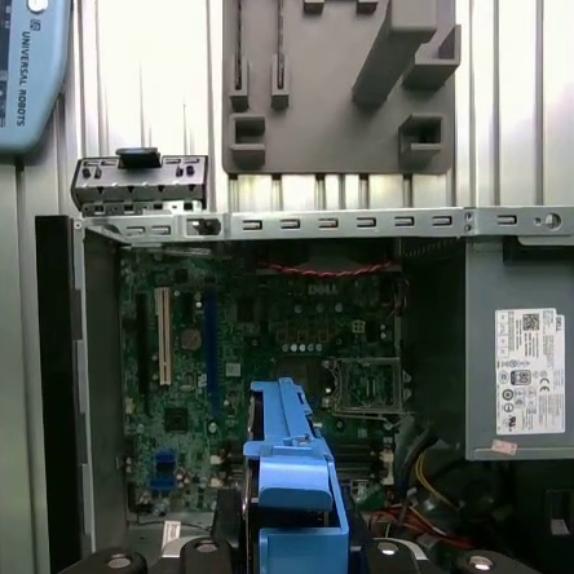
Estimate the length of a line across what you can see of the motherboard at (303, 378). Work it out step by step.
True size: about 24.6 cm
Edge pixels: (123, 383), (404, 376)
Apparent size = sqrt((404 - 123)^2 + (383 - 376)^2) = 281 px
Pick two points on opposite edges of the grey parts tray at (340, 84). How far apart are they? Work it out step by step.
True size: about 20.5 cm
Edge pixels: (224, 87), (453, 87)
Apparent size = 453 - 224 = 229 px
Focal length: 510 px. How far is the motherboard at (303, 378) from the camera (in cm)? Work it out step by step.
Distance = focal length * true size / apparent size = 510 * 24.6 / 281 = 44.6 cm
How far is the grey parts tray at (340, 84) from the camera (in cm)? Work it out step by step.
Distance = focal length * true size / apparent size = 510 * 20.5 / 229 = 45.7 cm
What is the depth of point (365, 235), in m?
0.295
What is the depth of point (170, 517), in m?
0.465
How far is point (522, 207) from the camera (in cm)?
29.3
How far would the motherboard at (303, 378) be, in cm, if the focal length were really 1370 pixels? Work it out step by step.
Distance = focal length * true size / apparent size = 1370 * 24.6 / 281 = 119.9 cm
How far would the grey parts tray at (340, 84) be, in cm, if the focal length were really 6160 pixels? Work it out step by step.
Distance = focal length * true size / apparent size = 6160 * 20.5 / 229 = 551.4 cm
